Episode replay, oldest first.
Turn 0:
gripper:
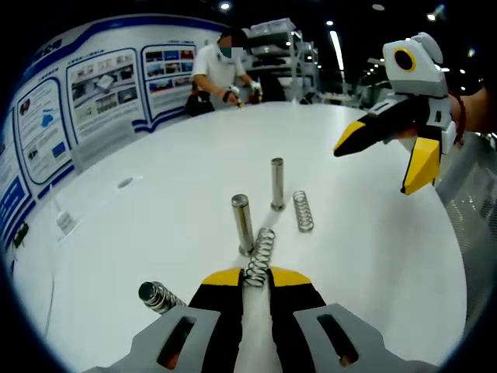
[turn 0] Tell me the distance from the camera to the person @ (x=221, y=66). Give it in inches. 41.8 inches
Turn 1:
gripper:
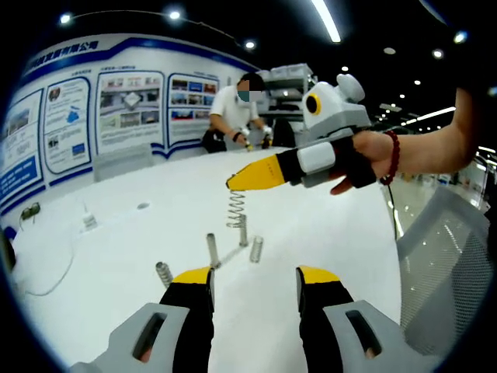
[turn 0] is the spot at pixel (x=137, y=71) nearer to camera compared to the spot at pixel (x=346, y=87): yes
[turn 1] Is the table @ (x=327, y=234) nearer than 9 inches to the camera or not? no
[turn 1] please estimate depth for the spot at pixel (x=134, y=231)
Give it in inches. 11.2 inches
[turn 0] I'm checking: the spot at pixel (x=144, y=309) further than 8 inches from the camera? no
